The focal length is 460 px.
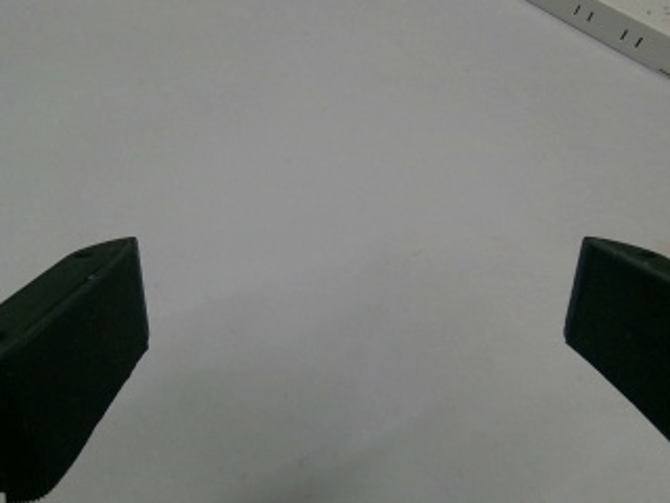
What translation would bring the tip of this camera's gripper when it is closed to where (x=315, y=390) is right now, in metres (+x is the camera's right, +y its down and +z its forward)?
(-0.015, 0.046, 0.045)

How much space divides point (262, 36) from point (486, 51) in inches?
6.25

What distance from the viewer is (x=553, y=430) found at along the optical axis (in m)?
0.16

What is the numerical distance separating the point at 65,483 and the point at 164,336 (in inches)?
2.03

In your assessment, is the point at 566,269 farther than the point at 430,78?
No

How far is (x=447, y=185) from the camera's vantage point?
22.9 centimetres

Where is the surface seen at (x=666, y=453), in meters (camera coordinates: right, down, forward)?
(0.115, 0.070, 0.158)

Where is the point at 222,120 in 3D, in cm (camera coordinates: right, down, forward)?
(-5.9, -6.9, 23.9)

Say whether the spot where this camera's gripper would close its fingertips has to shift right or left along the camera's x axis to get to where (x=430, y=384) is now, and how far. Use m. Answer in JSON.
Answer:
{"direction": "right", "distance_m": 0.026}

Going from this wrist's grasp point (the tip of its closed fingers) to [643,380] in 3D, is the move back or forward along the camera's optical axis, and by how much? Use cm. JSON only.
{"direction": "back", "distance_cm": 3.0}

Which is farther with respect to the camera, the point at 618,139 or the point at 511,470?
the point at 618,139

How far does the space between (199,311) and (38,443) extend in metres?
0.11

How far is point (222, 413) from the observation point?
0.15 metres

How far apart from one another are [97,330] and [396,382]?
0.365 ft

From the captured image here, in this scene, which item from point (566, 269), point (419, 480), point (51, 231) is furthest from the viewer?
point (566, 269)

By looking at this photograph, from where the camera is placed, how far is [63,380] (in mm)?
68

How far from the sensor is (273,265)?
186mm

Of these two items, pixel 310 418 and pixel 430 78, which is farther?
pixel 430 78

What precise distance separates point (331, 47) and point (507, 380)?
23.6 centimetres

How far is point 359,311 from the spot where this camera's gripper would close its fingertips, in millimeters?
69

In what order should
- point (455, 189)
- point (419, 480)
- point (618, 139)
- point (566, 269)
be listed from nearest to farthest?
1. point (419, 480)
2. point (566, 269)
3. point (455, 189)
4. point (618, 139)

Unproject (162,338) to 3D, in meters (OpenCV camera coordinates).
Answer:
(-0.062, 0.031, 0.161)

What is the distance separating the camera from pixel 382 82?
0.923 ft

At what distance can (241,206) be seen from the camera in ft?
0.67

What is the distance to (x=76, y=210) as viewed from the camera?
7.51 inches

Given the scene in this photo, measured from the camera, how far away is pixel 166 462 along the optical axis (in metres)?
0.14

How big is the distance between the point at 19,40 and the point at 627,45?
0.42 meters
